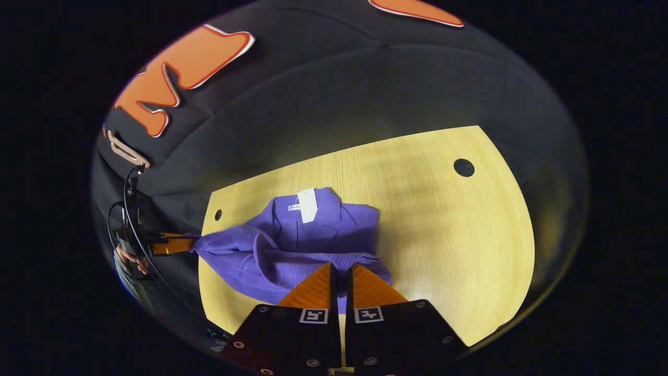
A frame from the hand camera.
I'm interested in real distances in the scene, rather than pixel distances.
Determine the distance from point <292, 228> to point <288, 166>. ~23.6 cm
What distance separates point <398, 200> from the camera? Roughly 33.8 cm from the viewpoint.
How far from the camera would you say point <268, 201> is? Roughly 48.0 cm.
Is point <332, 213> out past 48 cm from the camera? No
